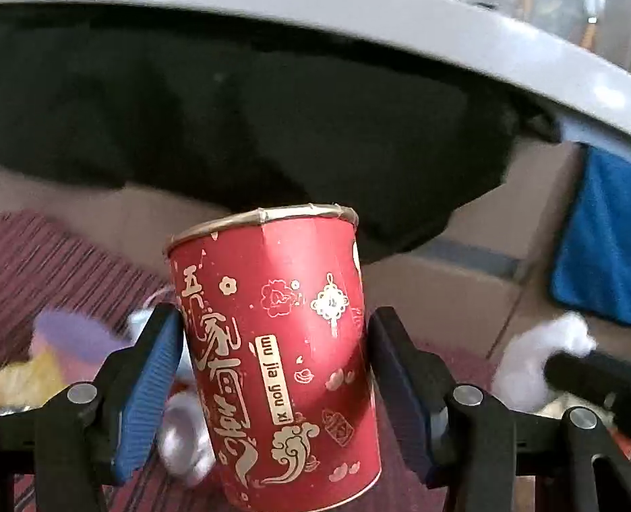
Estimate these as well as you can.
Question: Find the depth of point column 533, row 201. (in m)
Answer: roughly 0.349 m

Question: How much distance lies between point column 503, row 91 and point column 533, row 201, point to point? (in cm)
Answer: roughly 11.2 cm

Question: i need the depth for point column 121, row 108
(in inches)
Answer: roughly 13.0 in

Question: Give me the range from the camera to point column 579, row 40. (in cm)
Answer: roughly 61.5 cm

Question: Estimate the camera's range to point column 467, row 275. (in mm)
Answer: roughly 390 mm

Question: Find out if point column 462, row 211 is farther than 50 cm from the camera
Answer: no

